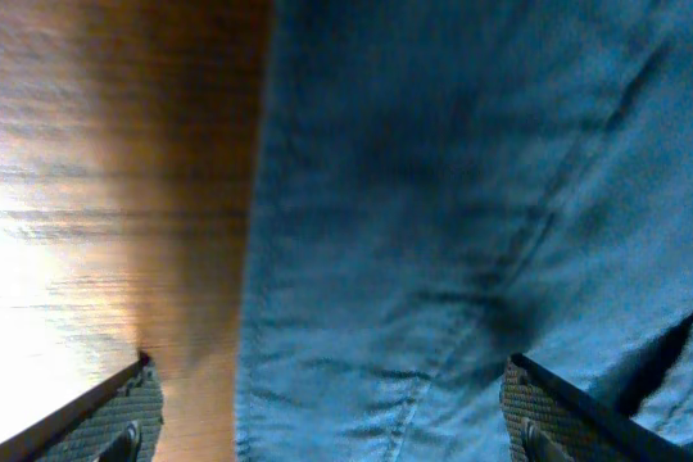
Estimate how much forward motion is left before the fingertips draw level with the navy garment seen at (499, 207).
Roughly 0.3 inches.
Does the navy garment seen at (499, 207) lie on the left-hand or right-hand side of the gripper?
For the navy garment seen at (499, 207), it's right.
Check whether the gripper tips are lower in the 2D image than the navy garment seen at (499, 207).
Yes.
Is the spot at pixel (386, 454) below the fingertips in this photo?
Yes.
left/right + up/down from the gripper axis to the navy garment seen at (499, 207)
Shift 1.4 inches to the right and 1.5 inches up.
